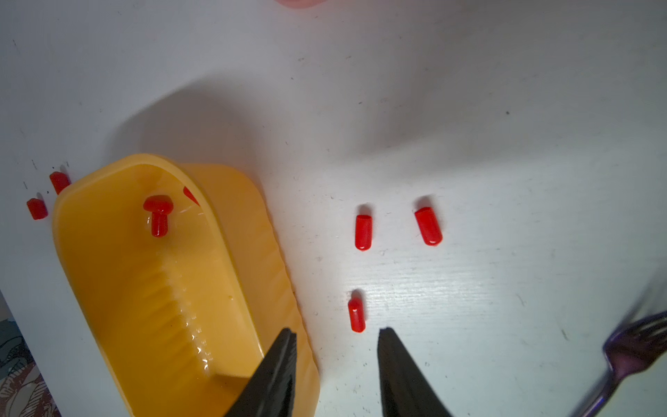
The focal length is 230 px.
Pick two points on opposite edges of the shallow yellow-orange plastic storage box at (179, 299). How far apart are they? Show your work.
Physical size ≈ 15.8 cm
Endpoints: (91, 329), (284, 264)
Size in pixels = sqrt((284 - 91)^2 + (329 - 264)^2) = 204 px
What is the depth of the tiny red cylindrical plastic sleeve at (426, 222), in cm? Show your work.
Physical size ≈ 2.4 cm
Endpoints: (422, 208), (435, 245)
Size in pixels = sqrt((435 - 422)^2 + (245 - 208)^2) = 39 px
Distance = focal length * physical size / size in pixels = 230 * 2.4 / 39 = 14.2 cm
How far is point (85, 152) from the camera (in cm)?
24.4
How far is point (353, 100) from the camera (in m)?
0.156
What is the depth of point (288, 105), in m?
0.169
